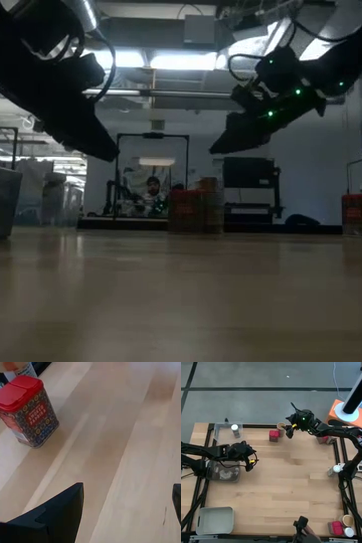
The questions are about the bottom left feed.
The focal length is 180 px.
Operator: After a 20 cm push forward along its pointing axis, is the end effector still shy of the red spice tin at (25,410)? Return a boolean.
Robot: false
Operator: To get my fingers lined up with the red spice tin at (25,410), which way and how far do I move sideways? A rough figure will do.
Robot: Probably 12 cm left.
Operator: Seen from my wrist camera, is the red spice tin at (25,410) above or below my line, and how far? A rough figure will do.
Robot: 4 cm up in the tool frame.
